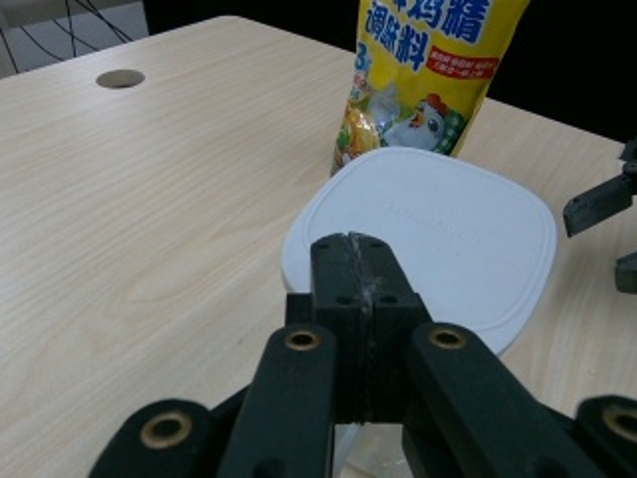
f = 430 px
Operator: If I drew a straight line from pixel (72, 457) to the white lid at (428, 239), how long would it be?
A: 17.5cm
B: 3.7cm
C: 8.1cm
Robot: A
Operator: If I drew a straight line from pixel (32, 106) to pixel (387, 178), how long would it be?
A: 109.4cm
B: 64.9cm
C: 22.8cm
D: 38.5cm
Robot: D
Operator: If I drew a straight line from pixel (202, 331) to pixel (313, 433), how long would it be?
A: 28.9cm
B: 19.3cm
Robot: B
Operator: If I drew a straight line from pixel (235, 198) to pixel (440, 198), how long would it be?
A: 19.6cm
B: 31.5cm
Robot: A
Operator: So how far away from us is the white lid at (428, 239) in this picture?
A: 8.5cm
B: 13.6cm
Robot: B
